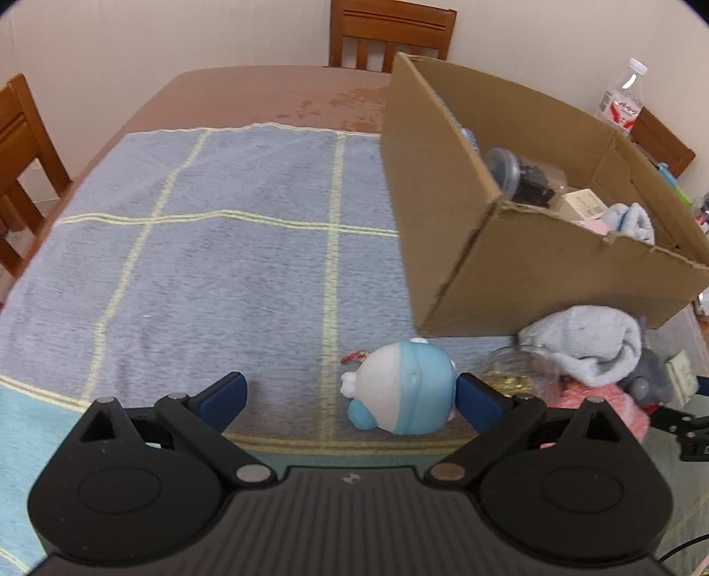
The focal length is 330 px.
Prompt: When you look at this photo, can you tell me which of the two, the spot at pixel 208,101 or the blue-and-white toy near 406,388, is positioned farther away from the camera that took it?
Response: the spot at pixel 208,101

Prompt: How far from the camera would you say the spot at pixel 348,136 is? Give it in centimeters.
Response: 31.6 cm

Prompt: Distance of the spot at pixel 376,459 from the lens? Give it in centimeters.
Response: 15.1 cm

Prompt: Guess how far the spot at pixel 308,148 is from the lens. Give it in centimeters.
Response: 29.1 cm

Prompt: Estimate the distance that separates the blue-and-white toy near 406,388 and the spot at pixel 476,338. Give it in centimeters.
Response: 9.1 cm

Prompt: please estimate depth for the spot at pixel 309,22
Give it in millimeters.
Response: 737 mm

